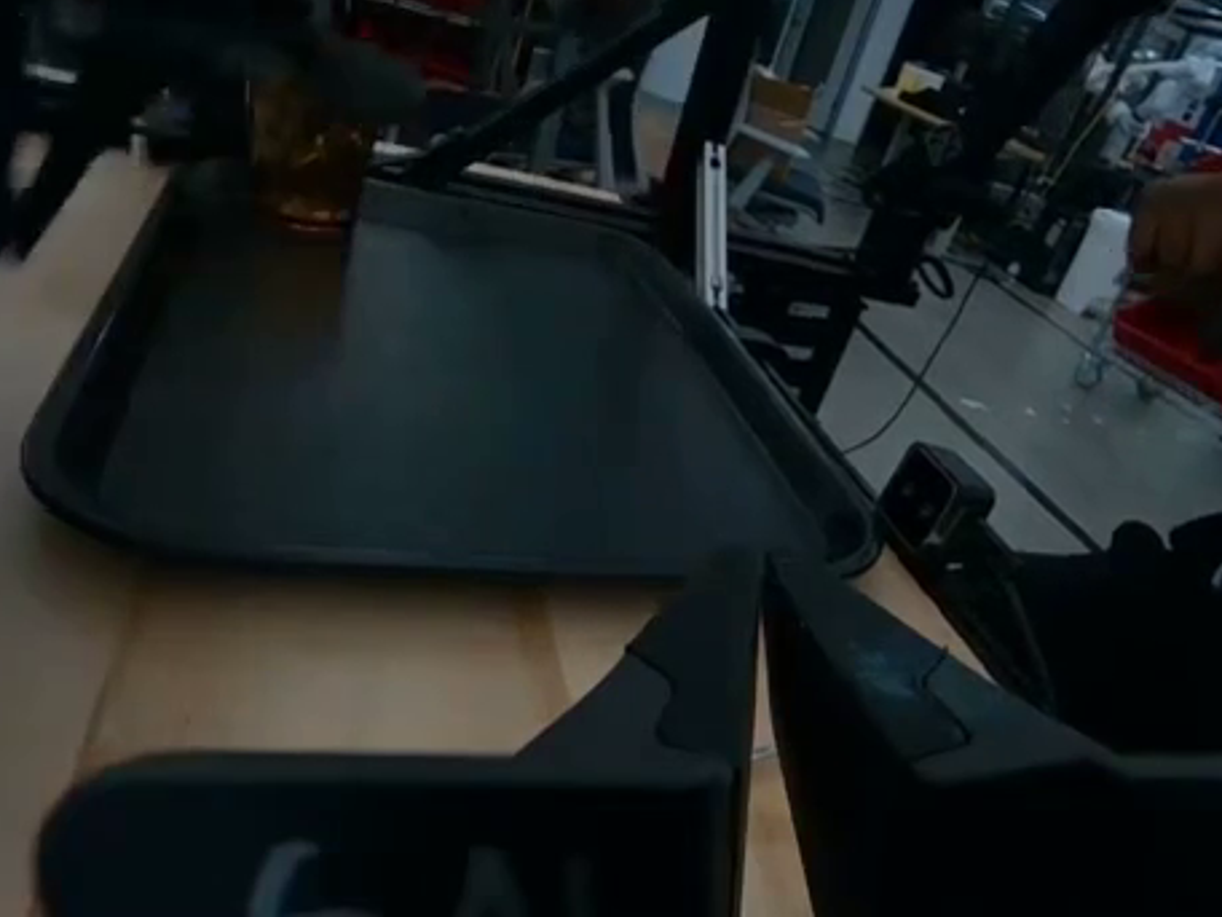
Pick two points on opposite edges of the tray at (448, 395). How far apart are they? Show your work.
True size ≈ 35.3 cm
Opposite edges: (73, 350), (809, 423)
Size in the image = √((809 - 73)² + (423 - 350)²) = 740 px
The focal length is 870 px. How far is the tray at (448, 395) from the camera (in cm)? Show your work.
Depth = focal length · true size / size in the image = 870 · 35.3 / 740 = 41.5 cm
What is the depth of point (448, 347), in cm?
49.4
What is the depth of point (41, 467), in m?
0.281
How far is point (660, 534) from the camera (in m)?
0.395
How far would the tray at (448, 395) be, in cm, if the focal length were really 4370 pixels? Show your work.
Depth = focal length · true size / size in the image = 4370 · 35.3 / 740 = 208.5 cm
